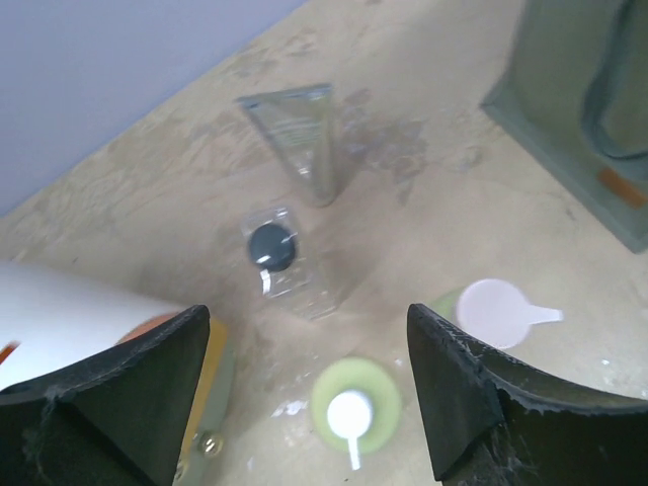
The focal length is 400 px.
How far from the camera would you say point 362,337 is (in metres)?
0.441

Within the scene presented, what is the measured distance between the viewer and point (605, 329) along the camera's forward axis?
0.412 m

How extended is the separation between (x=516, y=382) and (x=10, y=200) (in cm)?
67.1

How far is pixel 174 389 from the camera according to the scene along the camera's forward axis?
112 millimetres

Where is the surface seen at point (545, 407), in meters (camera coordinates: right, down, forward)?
(0.031, 0.023, 0.056)

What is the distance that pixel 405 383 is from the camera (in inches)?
16.62

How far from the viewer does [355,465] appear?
0.262 meters

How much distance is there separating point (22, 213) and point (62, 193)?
0.061 metres

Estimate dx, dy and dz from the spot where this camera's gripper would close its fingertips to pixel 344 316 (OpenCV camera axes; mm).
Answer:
(26, 55, 301)

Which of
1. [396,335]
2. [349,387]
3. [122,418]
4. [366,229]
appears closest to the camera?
[122,418]

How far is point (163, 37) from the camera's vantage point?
49.8cm

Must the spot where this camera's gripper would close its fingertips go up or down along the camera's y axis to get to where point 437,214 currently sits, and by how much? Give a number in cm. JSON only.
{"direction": "up", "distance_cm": 6.3}

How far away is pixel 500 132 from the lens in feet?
1.595

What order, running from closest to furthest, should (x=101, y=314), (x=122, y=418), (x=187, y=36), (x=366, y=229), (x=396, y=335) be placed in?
1. (x=122, y=418)
2. (x=101, y=314)
3. (x=396, y=335)
4. (x=366, y=229)
5. (x=187, y=36)

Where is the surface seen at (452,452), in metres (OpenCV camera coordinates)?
(0.030, 0.051, 0.096)

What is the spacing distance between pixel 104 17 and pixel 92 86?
88mm

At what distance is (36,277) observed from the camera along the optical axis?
300 mm

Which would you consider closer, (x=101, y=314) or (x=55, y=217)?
(x=101, y=314)

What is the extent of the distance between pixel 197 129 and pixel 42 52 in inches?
7.23

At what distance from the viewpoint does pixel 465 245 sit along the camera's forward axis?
0.454 meters

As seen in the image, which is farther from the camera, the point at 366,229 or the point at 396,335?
the point at 366,229

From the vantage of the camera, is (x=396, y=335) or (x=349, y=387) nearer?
(x=349, y=387)

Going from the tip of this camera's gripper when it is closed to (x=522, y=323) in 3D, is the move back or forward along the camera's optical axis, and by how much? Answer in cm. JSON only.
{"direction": "forward", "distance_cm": 10.5}

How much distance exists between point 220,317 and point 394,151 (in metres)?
0.295

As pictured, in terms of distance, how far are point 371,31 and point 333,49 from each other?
0.058 meters

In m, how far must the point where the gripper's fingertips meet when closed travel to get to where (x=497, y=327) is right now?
0.161

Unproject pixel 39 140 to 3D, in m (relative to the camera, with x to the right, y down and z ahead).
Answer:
(-0.372, -0.137, 0.500)
